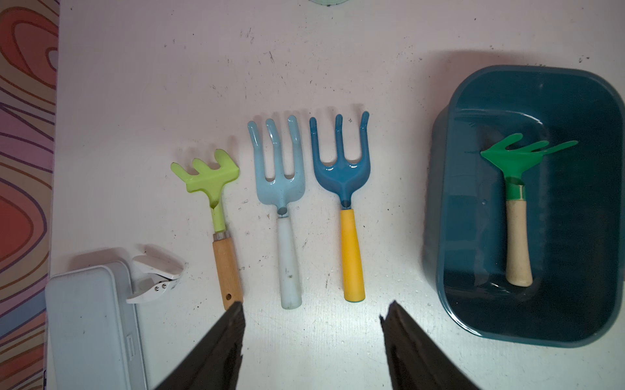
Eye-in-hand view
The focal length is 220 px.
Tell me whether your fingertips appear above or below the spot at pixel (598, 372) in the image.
Above
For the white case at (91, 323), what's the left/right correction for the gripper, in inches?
Left by 10.4 in
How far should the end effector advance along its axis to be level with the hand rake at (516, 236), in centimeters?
13.8 cm
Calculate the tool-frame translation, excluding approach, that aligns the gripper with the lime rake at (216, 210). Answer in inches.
Left by 4.7 in and down by 2.1 in
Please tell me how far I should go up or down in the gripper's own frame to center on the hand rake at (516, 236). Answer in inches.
Down by 2.6 in
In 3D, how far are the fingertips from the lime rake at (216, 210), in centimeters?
21.7 cm
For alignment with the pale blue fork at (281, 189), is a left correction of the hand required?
Yes
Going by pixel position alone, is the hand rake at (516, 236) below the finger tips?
No
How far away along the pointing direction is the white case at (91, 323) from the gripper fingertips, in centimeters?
10.3 cm
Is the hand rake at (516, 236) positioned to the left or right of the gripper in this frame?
Right
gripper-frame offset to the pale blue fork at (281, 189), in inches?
Left by 1.6 in, down by 1.4 in and forward by 7.3 in
